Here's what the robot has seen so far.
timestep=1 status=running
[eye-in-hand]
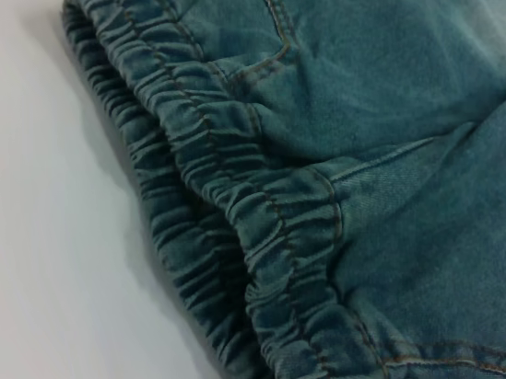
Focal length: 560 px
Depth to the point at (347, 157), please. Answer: The point at (347, 157) sits about 244 mm away.
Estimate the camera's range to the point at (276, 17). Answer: I'd estimate 286 mm.
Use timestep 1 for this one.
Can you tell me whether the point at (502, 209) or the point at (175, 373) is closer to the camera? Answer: Looks like the point at (175, 373).
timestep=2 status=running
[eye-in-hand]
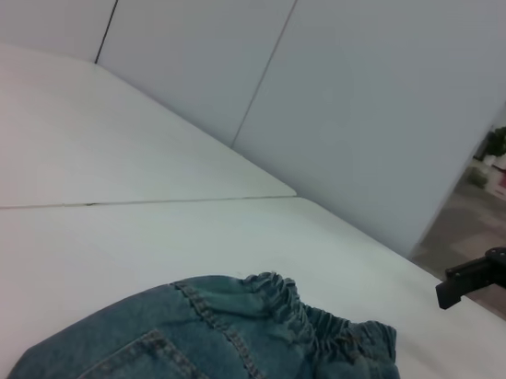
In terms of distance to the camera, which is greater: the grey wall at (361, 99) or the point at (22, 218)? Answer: Farther: the grey wall at (361, 99)
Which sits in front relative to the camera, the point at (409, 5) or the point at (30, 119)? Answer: The point at (30, 119), it seems.
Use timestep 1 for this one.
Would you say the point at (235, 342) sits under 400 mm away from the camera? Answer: Yes
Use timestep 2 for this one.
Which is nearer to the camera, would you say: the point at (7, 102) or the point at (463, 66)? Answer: That would be the point at (7, 102).
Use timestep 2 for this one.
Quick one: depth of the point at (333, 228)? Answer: Estimated at 839 mm.
